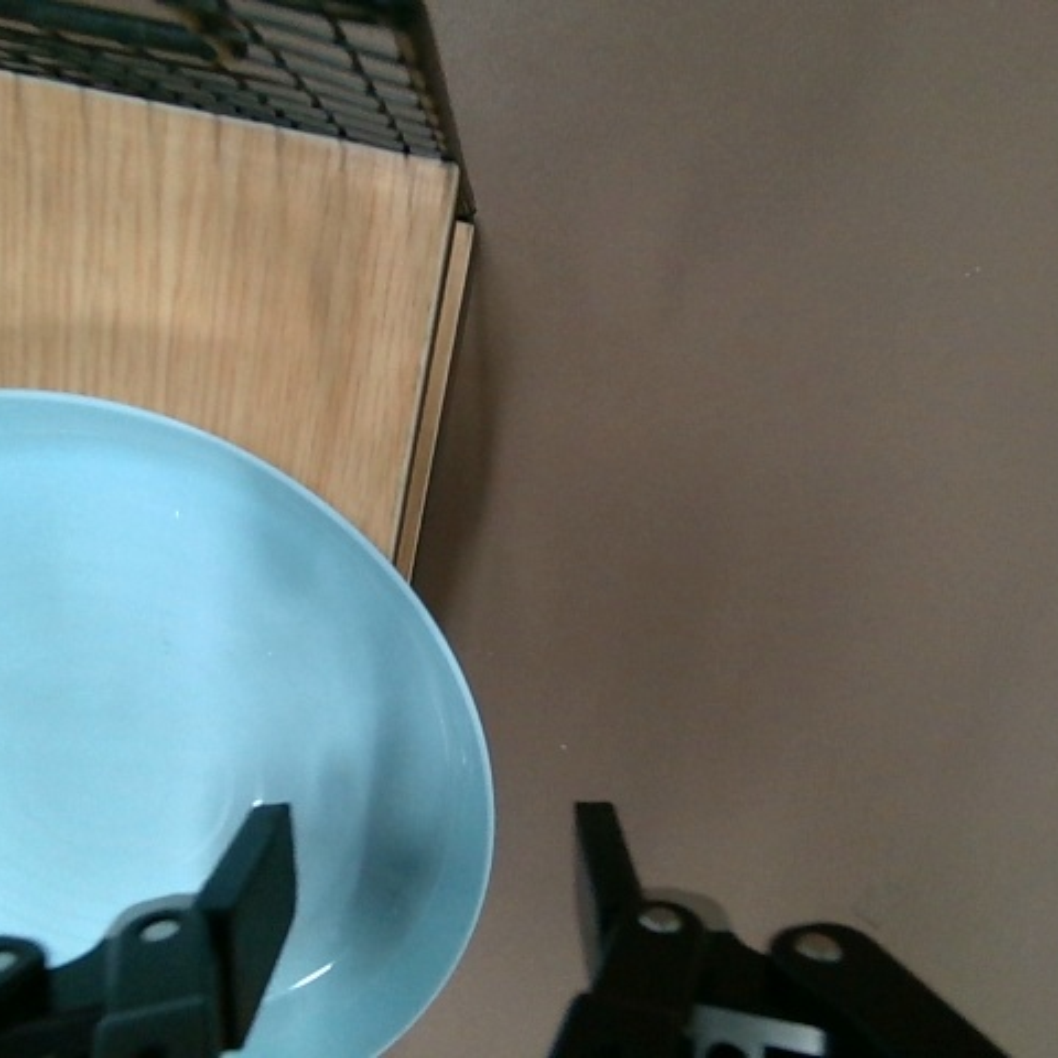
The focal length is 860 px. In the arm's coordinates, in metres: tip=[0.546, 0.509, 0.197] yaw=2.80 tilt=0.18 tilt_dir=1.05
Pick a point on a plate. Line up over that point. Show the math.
Plate: at (78, 633)
Going straight down, the gripper lands at: (442, 761)
Gap right in the image ~ -0.082 m
Gap up in the image ~ 0.029 m
Image right, in the arm's axes = (cos(yaw), sin(yaw)) = (cos(2.80), sin(2.80)) = (-0.942, 0.335)
Image up, in the arm's axes = (-sin(yaw), cos(yaw)) = (-0.335, -0.942)
Move = gap right * image right + gap up * image up = -0.082 * (-0.942, 0.335) + 0.029 * (-0.335, -0.942) = (0.068, -0.055) m
New position = tip + move = (0.546, 0.509) + (0.068, -0.055) = (0.614, 0.454) m
Length of the move = sqrt(0.068**2 + (-0.055)**2) = 0.087 m
Lined up before the move (within 0.02 m)? 0.087 >= 0.02, so no
